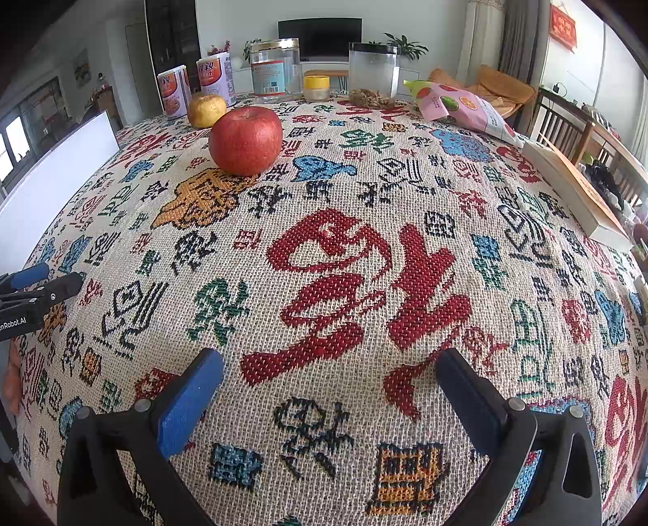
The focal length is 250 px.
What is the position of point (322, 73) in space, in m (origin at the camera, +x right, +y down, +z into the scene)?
(-0.020, -1.835, 1.911)

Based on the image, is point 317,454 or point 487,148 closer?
point 317,454

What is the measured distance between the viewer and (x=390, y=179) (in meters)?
0.198

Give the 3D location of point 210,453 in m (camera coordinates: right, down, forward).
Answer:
(-0.050, 0.081, 0.077)

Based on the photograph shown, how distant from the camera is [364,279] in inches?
5.26

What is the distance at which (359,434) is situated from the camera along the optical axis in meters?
0.084

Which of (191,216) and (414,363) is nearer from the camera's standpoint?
(414,363)

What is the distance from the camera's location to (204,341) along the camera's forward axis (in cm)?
11.1

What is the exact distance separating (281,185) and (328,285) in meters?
0.090

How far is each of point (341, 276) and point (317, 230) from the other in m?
0.039

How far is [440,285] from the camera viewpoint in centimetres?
13.1

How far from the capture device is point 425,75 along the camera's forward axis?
183.4 centimetres

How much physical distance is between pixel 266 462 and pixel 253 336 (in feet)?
0.196

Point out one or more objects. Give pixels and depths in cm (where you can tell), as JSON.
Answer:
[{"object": "snack bag", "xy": [463, 106], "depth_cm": 28.0}, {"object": "book", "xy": [577, 194]}, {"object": "apple", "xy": [246, 141], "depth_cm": 17.1}]

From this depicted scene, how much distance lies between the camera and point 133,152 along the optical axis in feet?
0.996

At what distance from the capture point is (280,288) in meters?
0.130

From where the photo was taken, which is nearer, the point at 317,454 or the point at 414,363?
the point at 317,454

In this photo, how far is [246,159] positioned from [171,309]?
0.126 metres
